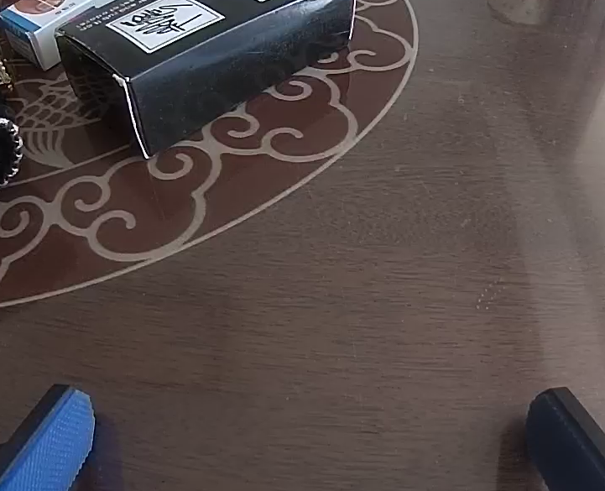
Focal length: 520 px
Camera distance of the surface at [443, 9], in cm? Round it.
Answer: 23 cm
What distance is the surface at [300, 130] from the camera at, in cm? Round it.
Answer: 18 cm
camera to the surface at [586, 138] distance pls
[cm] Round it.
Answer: 18 cm
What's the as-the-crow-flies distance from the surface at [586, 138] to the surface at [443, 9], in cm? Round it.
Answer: 10 cm
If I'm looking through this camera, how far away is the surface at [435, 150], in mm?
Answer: 169 mm
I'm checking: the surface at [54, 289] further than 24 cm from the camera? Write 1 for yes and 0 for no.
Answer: 0
